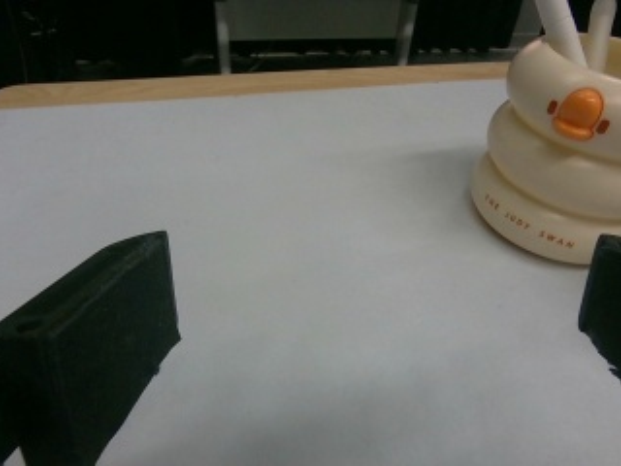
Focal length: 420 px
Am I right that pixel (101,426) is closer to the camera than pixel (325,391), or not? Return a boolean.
true
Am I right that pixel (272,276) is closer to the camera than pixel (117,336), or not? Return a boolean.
false
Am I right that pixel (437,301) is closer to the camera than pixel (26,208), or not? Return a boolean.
true
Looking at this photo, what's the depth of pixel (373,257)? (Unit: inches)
8.8
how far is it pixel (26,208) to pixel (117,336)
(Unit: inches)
8.3
